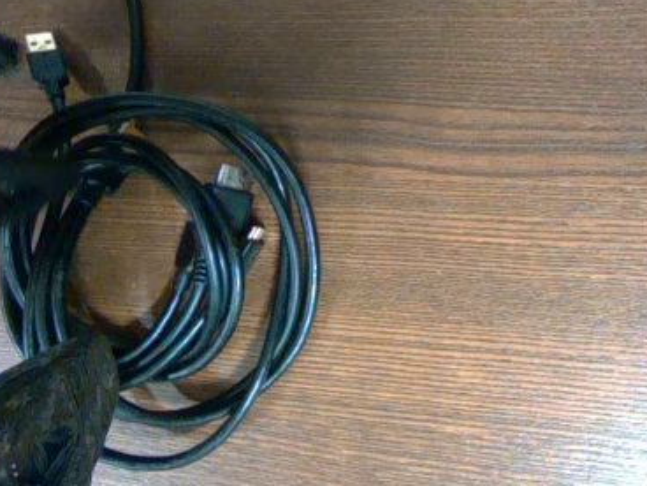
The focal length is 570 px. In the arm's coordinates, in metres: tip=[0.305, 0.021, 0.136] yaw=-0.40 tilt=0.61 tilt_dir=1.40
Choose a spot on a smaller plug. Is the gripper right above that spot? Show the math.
Smaller plug: at (43, 53)
Spot straight below the gripper: (451, 306)
Error right in the picture: about -0.193 m
Error up in the picture: about 0.115 m
Picture right, in the arm's axes = (cos(yaw), sin(yaw)) = (cos(-0.40), sin(-0.40)) = (0.921, -0.389)
Picture up, in the arm's axes = (-sin(yaw), cos(yaw)) = (0.389, 0.921)
Move = error right * picture right + error up * picture up = -0.193 * (0.921, -0.389) + 0.115 * (0.389, 0.921) = (-0.133, 0.181) m
Goal = tip + move = (0.305, 0.021) + (-0.133, 0.181) = (0.172, 0.202) m
Distance to move = sqrt((-0.133)^2 + 0.181^2) = 0.225 m
Lined up (within 0.02 m)? 0.225 >= 0.02, so no
